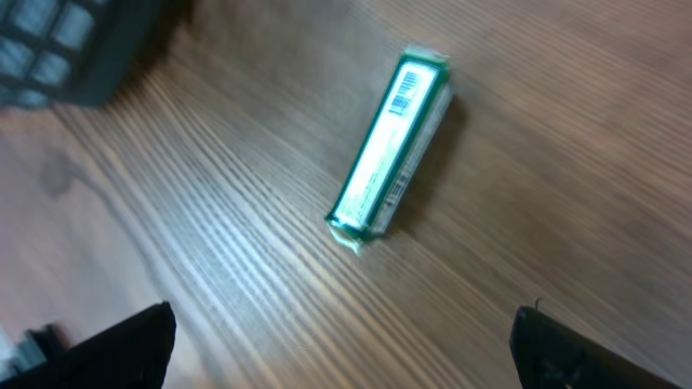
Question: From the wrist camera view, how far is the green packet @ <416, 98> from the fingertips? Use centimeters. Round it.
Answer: Around 11 centimeters.

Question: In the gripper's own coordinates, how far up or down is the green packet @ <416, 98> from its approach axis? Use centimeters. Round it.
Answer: 4 centimeters up.

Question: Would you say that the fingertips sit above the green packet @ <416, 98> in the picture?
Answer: No.

